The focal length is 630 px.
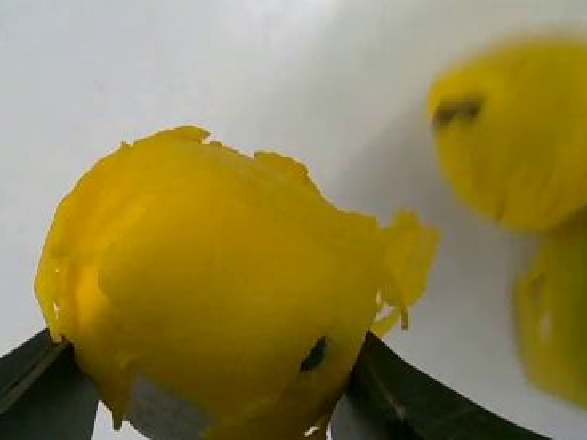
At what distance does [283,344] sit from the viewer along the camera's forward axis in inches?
4.12

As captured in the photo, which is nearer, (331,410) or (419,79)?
(331,410)

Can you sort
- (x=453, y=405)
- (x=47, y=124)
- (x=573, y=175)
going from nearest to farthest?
(x=453, y=405) < (x=573, y=175) < (x=47, y=124)

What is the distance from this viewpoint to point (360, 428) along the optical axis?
79 mm

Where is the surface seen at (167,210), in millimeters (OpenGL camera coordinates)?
(-21, 2, -104)

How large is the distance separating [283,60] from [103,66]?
0.281 ft

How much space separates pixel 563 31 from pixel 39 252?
0.268 meters

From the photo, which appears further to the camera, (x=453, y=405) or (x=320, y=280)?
(x=320, y=280)

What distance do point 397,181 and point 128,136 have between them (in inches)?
4.91

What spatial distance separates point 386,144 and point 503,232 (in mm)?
58

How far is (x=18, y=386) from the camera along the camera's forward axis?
0.090 metres

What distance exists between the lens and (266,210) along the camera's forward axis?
0.358 feet

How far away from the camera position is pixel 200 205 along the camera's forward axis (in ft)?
0.345

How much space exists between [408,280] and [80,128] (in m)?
0.168

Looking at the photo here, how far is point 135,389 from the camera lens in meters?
0.107

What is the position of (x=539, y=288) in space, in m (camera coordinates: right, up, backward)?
(0.086, -0.025, -0.228)

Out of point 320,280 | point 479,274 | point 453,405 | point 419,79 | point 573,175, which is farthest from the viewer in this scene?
point 479,274

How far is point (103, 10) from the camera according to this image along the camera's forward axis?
0.272 meters

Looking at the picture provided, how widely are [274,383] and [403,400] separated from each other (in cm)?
2.5

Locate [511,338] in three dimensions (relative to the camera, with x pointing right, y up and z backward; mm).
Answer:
(92, -50, -273)

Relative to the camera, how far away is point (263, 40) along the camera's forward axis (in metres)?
0.257

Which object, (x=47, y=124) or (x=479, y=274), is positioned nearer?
(x=479, y=274)

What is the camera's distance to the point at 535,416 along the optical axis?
283 mm
